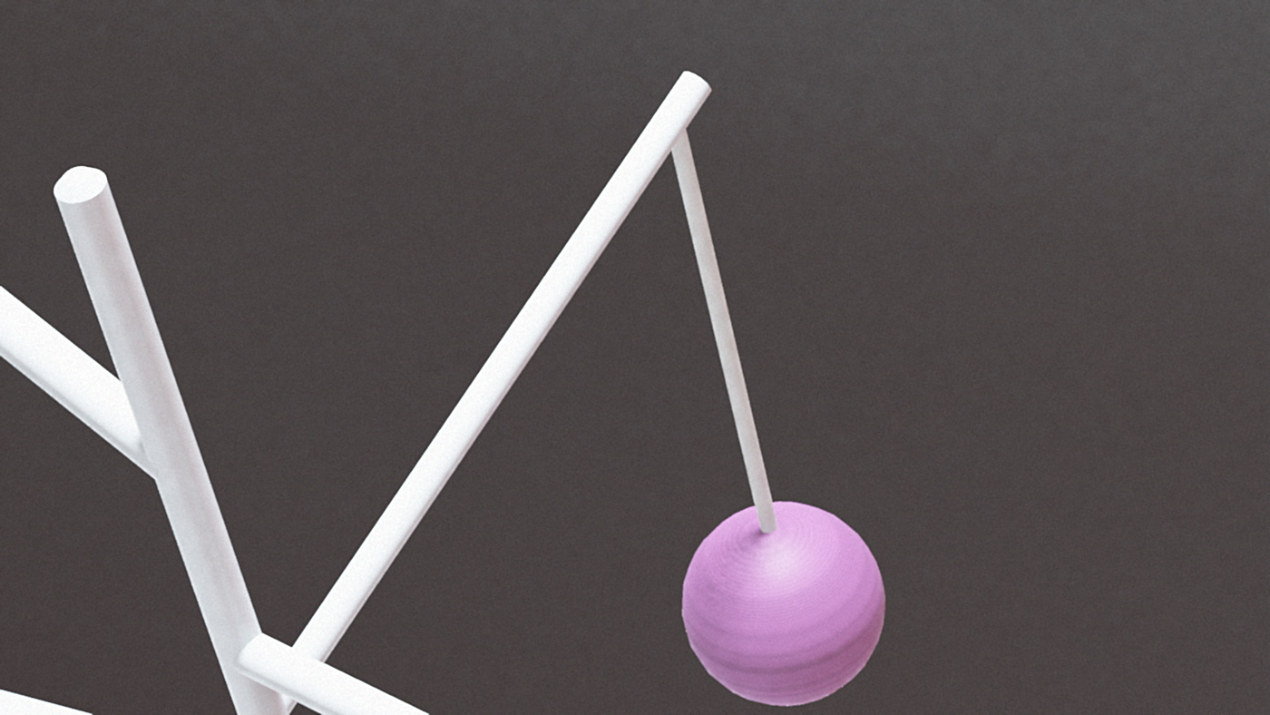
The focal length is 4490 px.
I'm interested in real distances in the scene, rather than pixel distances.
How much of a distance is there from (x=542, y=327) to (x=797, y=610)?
0.109 m

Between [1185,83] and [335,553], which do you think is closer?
[1185,83]

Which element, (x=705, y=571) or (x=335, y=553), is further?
(x=335, y=553)

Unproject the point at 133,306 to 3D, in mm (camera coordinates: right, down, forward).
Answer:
(-85, -9, 762)

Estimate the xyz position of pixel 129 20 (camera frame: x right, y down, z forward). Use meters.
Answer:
(-0.167, -0.111, 1.485)

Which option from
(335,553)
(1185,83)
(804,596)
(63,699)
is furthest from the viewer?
(63,699)

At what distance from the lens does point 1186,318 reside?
4.400 feet

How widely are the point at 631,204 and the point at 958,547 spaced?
62.1cm

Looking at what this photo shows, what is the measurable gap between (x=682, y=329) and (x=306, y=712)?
0.327 meters

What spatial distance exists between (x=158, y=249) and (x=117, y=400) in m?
0.776

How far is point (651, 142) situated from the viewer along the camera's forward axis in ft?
2.820

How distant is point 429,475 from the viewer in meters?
0.841

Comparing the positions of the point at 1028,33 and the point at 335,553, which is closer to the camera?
the point at 1028,33

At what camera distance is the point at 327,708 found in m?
0.800

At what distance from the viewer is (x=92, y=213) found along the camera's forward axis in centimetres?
74.8

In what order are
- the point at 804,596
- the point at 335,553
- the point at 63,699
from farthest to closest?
the point at 63,699 > the point at 335,553 > the point at 804,596

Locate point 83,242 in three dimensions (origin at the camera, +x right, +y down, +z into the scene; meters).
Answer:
(-0.092, -0.019, 0.752)

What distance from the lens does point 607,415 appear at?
59.23 inches

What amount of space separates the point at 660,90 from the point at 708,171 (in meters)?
0.032

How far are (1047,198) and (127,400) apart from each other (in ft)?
1.926

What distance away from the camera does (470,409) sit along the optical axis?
33.27 inches

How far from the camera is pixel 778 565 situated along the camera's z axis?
0.929 m

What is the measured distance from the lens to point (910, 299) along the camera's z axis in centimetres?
139.4
